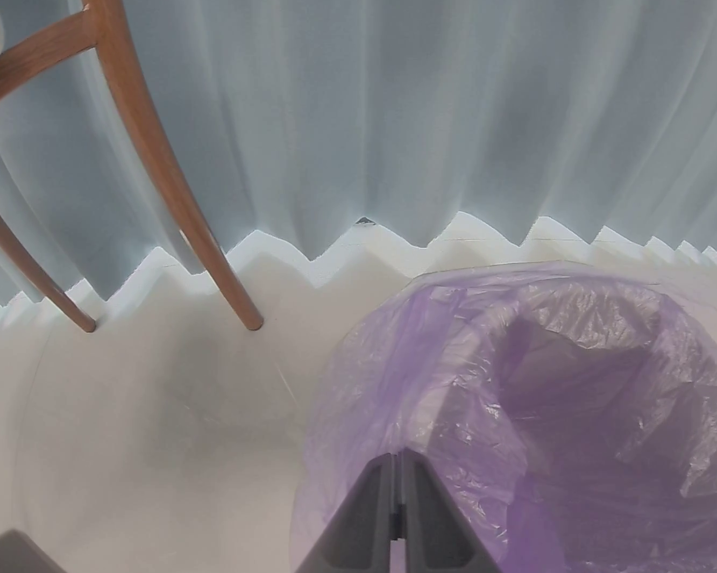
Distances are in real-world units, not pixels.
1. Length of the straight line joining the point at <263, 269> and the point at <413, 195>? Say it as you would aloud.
Thirty centimetres
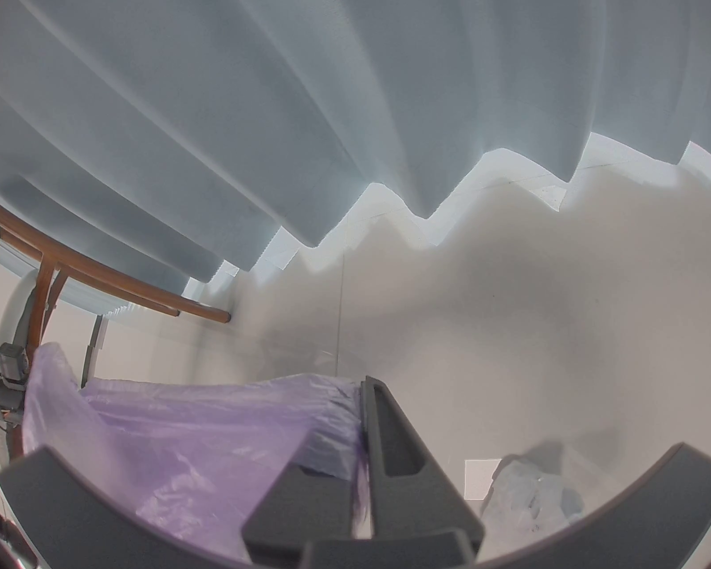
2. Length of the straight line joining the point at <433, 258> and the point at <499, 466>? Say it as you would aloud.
Twenty-seven centimetres
